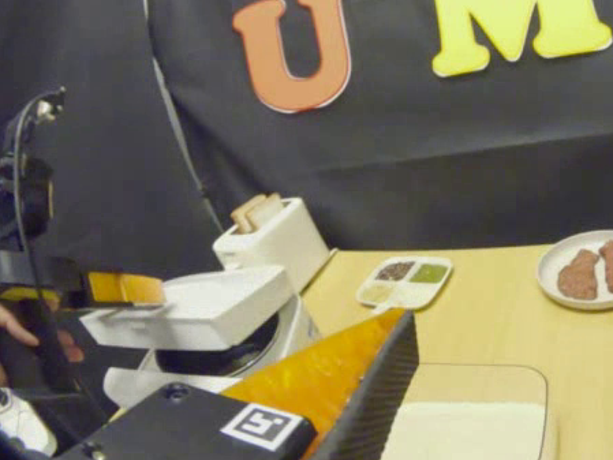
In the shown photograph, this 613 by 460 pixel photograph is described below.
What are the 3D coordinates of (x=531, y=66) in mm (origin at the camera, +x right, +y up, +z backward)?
(402, 345, -679)

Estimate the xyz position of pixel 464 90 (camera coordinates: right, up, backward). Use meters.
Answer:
(0.298, 0.307, -0.771)

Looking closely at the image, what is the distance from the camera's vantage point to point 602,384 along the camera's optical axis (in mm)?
406

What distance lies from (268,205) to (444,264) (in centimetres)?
37.4

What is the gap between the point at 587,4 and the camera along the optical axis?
571 millimetres

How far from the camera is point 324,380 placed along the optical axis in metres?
0.118

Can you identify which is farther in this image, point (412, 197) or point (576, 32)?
point (412, 197)

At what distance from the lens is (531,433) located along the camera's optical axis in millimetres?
374

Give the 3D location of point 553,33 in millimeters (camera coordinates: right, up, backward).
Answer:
(428, 410, -631)

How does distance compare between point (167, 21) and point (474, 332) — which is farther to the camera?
point (167, 21)

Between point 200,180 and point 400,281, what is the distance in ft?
2.149

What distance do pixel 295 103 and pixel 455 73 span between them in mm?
379

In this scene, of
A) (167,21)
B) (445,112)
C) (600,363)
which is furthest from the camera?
(167,21)

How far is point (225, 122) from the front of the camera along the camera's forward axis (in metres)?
1.077

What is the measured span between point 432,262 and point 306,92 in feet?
1.643

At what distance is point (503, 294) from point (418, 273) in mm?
181

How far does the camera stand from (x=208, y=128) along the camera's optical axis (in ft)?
3.607

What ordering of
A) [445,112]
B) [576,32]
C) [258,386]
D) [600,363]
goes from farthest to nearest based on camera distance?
1. [445,112]
2. [576,32]
3. [600,363]
4. [258,386]

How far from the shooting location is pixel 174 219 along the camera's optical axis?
3.656 feet

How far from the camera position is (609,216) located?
712 mm

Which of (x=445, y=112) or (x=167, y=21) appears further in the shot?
(x=167, y=21)

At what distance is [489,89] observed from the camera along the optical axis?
744mm

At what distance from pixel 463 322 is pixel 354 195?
1.511 ft
